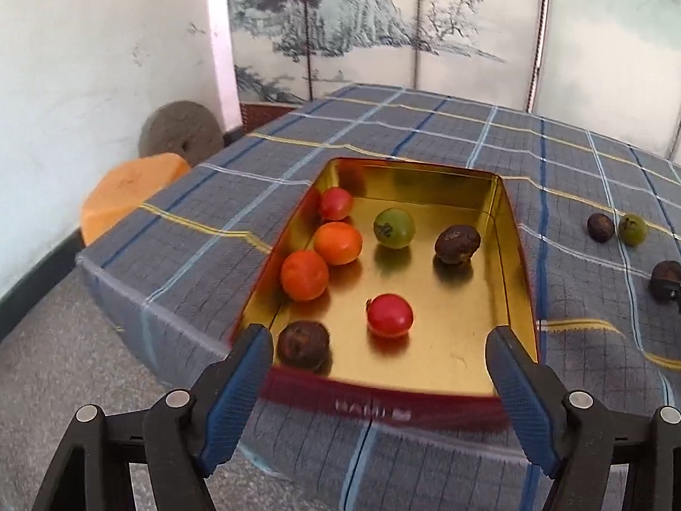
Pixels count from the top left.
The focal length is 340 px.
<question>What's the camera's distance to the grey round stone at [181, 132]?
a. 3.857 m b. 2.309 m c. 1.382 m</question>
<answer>c</answer>
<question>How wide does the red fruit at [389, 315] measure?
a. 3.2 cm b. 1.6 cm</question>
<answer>a</answer>
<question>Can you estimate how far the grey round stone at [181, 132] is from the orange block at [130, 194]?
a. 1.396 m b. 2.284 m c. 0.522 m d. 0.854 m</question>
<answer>d</answer>
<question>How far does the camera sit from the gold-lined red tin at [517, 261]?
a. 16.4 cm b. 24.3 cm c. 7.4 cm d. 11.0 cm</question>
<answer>b</answer>
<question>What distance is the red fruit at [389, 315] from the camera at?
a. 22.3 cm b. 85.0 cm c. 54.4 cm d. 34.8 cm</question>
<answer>a</answer>
